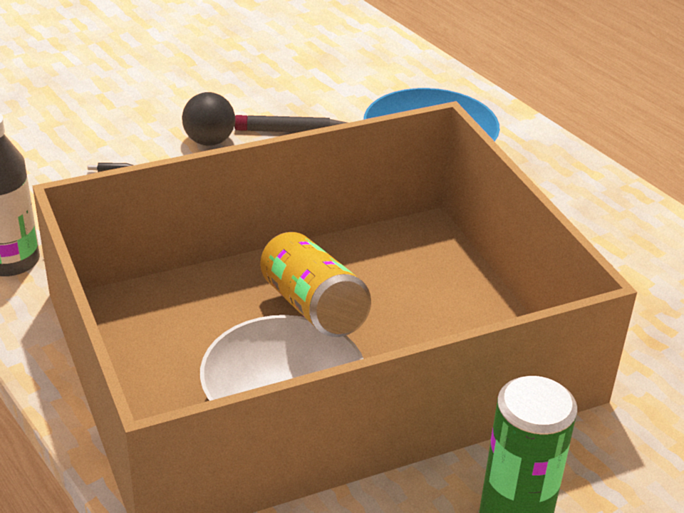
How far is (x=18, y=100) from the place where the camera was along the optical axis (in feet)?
4.301

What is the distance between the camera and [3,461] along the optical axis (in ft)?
6.719

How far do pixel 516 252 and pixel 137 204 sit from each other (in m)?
0.338

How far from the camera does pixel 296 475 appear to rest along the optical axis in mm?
862

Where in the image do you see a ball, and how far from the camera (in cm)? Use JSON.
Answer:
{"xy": [208, 118], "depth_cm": 121.3}

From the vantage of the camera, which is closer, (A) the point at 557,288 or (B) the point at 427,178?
(A) the point at 557,288

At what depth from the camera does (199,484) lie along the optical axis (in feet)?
2.705

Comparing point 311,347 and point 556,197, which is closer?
point 311,347

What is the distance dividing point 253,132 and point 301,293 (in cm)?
37.6

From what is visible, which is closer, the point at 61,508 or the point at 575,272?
the point at 575,272

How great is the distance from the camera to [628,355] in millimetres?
1016

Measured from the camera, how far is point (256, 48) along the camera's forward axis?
1425mm

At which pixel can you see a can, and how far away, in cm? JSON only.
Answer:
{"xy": [315, 284], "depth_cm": 92.9}

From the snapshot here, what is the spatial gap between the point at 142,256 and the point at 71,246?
0.067 metres

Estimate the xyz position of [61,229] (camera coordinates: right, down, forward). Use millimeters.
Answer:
(-241, -24, 1006)

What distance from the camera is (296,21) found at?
1483mm

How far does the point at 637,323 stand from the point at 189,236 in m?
0.412

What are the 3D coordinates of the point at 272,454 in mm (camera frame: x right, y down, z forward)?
(-50, 141, 837)

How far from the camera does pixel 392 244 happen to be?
1124 millimetres
